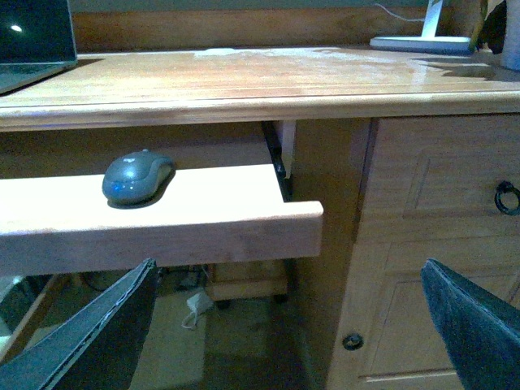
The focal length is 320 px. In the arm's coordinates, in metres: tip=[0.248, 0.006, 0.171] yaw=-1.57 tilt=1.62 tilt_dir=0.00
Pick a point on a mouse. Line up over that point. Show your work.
Mouse: at (136, 175)
Spot straight below the gripper: (285, 316)
Offset right in the image: about -0.119 m
Offset up in the image: about 0.184 m
Image right, in the arm's axes = (cos(yaw), sin(yaw)) = (cos(-1.57), sin(-1.57)) = (0.001, -1.000)
Image up, in the arm's axes = (-sin(yaw), cos(yaw)) = (1.000, 0.001)
Move = offset right * image right + offset up * image up = -0.119 * (0.001, -1.000) + 0.184 * (1.000, 0.001) = (0.184, 0.119) m
Goal = tip + move = (0.248, 0.006) + (0.184, 0.119) = (0.432, 0.125) m
Distance to move = sqrt(0.184^2 + 0.119^2) = 0.219 m
Already lined up (within 0.02 m)? 0.219 >= 0.02, so no
